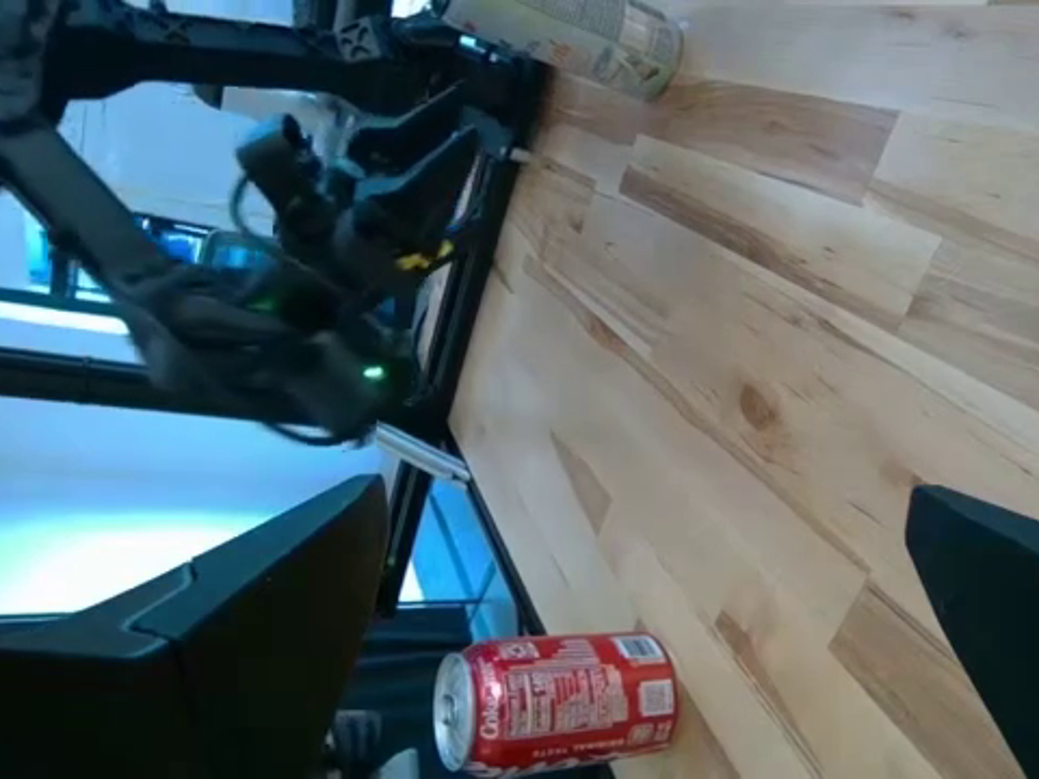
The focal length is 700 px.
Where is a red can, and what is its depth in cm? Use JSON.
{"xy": [550, 697], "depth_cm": 34.8}
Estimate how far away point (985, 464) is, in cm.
25.6
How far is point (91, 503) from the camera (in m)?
2.94
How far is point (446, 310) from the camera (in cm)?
81.3
